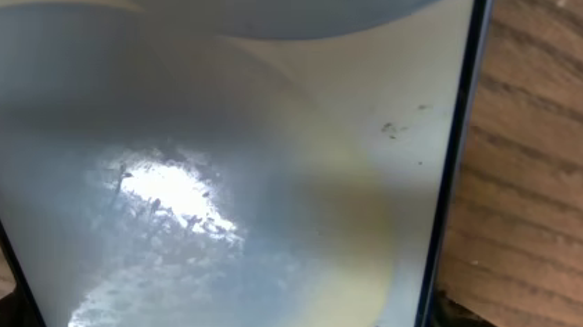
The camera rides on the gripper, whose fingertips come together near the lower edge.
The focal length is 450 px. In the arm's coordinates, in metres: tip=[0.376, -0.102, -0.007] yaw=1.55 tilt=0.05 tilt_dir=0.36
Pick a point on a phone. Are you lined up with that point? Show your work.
Phone: at (198, 61)
Spot straight below the gripper: (230, 313)
Offset right in the image: about -0.005 m
Offset up in the image: about 0.056 m
Image right, in the arm's axes = (cos(yaw), sin(yaw)) = (cos(1.55), sin(1.55)) = (0.021, 1.000)
Image up, in the arm's axes = (-sin(yaw), cos(yaw)) = (-1.000, 0.021)
Move = offset right * image right + offset up * image up = -0.005 * (0.021, 1.000) + 0.056 * (-1.000, 0.021) = (-0.056, -0.004) m
Target = tip + move = (0.376, -0.102) + (-0.056, -0.004) = (0.320, -0.106) m
Distance to move = sqrt((-0.056)^2 + (-0.004)^2) = 0.056 m
Lined up (within 0.02 m)? 0.056 >= 0.02, so no
